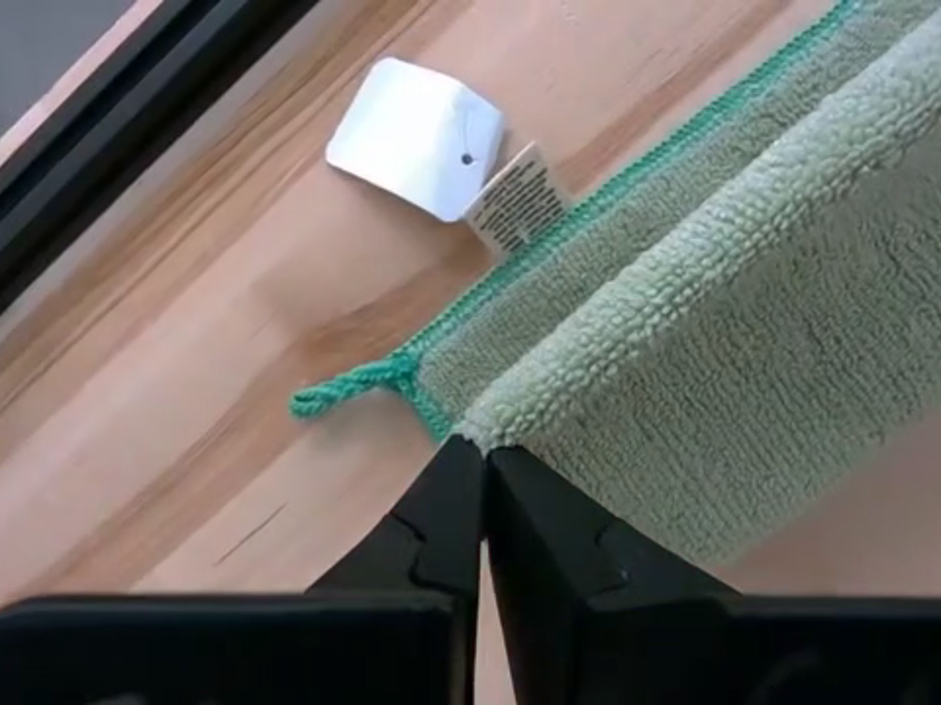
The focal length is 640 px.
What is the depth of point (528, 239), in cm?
16.5
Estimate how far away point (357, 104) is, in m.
0.178
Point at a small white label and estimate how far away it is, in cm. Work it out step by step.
Pixel: (518, 206)
Edge pixels: (483, 237), (552, 173)
Size in pixels = √((552 - 483)² + (237 - 173)²) = 94 px
Physical size ≈ 2.4 cm
Distance from the camera = focal length × physical size / size in pixels = 640 × 2.4 / 94 = 16.3 cm
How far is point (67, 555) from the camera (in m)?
0.187
